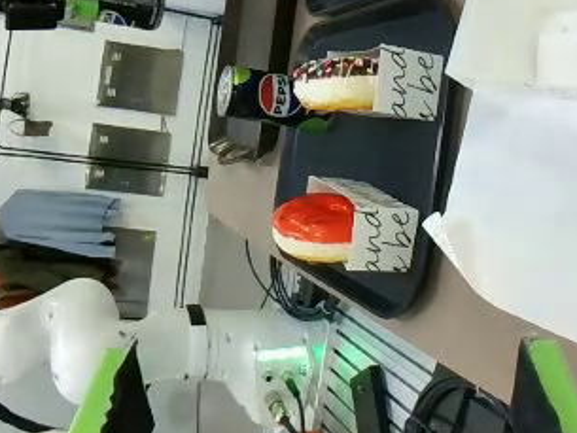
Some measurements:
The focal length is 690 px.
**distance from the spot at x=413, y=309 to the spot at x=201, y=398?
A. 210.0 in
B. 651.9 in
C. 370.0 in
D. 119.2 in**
D. 119.2 in

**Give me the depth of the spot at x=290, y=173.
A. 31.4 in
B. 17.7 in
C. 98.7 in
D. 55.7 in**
A. 31.4 in

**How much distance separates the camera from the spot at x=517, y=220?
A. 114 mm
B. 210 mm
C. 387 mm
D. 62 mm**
C. 387 mm

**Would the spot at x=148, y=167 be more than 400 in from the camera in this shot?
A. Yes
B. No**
B. No

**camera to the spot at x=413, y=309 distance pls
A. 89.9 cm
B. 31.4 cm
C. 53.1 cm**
C. 53.1 cm

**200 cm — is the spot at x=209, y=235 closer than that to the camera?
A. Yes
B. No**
B. No

